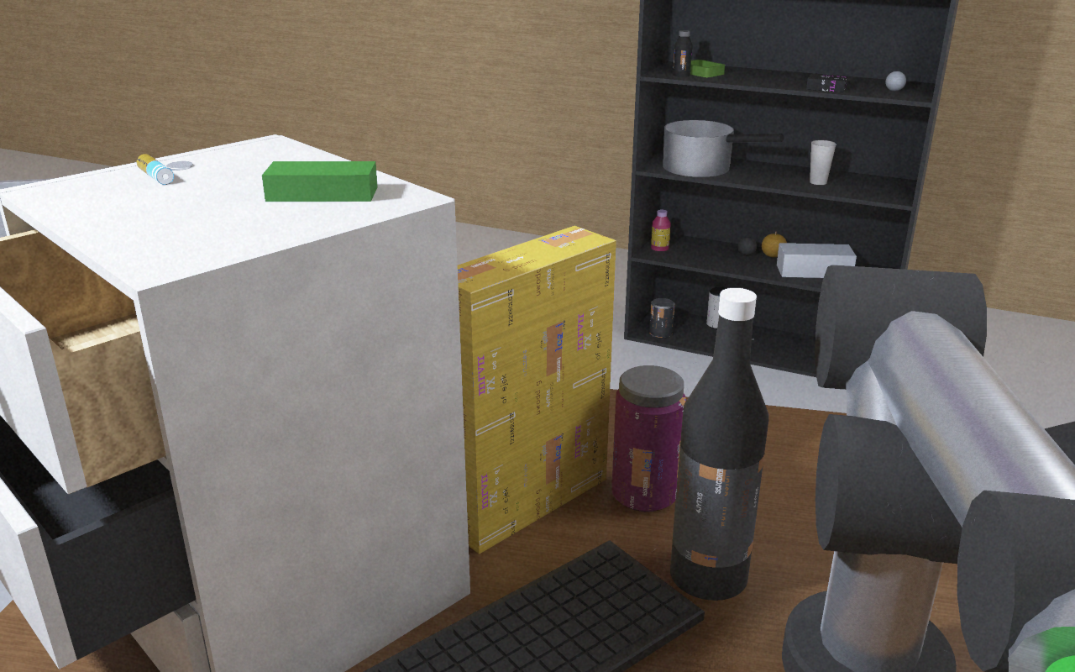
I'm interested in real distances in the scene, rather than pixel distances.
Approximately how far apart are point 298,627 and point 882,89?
223.3 centimetres

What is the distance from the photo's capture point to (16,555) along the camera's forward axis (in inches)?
24.44

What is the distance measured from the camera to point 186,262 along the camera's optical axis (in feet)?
2.04

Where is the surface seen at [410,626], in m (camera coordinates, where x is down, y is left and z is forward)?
(0.264, 0.116, 0.862)

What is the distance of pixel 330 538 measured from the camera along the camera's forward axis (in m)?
0.76

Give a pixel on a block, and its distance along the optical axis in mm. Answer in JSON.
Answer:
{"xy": [320, 181], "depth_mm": 723}

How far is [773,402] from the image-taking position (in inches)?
104.81

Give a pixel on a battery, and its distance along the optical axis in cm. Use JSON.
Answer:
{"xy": [154, 169], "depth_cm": 76.5}

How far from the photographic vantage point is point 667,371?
99.9 centimetres

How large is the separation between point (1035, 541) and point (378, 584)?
20.23 inches

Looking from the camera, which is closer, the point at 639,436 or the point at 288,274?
the point at 288,274

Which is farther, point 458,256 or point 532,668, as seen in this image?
point 458,256

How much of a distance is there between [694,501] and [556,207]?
9.758 feet

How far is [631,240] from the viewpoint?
2857mm

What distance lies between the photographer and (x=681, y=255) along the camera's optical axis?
2.89m

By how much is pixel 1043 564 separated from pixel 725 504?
349 mm

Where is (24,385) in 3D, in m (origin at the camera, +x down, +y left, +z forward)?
(0.031, 0.323, 0.597)

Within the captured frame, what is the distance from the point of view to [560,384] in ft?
3.15

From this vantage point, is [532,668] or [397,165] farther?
[397,165]
